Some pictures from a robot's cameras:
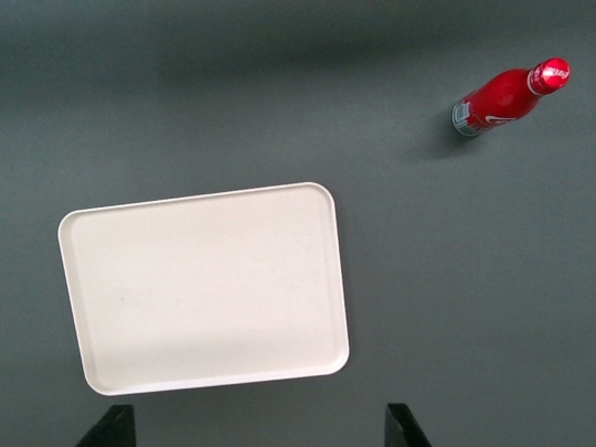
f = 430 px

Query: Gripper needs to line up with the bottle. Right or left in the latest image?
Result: right
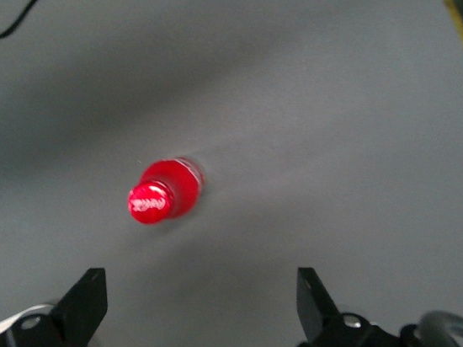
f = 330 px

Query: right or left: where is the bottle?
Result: left
